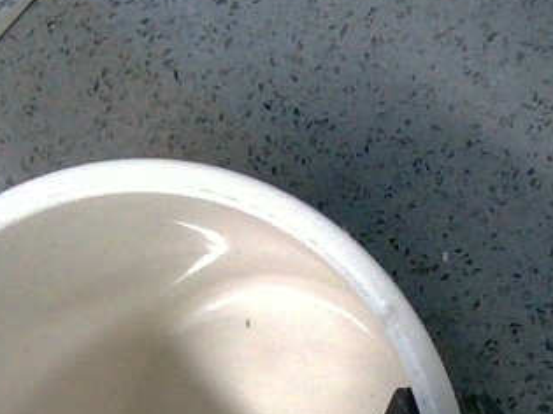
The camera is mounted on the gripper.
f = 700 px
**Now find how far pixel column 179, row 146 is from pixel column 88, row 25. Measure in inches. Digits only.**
2.2

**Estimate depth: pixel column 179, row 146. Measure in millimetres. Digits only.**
210

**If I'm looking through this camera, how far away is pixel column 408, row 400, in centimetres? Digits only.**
8.8

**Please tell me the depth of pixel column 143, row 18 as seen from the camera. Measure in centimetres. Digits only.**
22.9

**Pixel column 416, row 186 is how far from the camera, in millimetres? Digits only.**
188

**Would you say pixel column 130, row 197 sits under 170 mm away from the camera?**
yes

